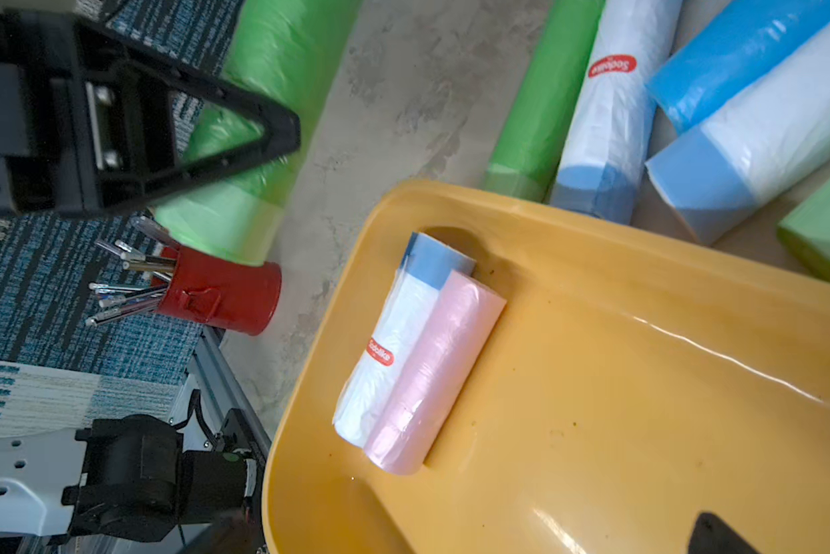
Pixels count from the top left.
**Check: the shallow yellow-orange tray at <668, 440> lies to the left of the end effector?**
No.

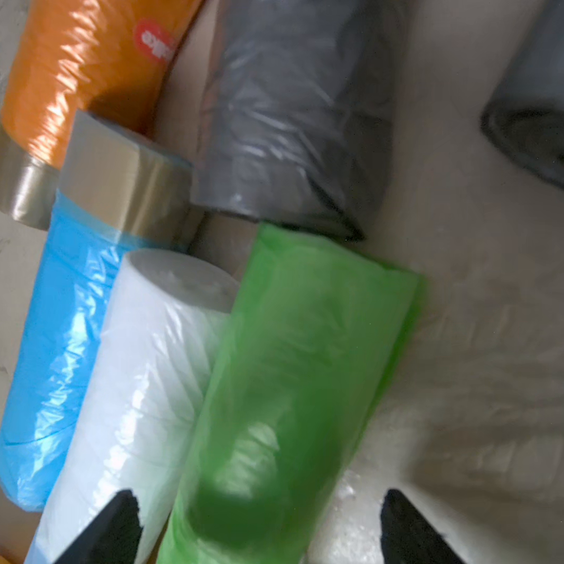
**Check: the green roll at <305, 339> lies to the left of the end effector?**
No.

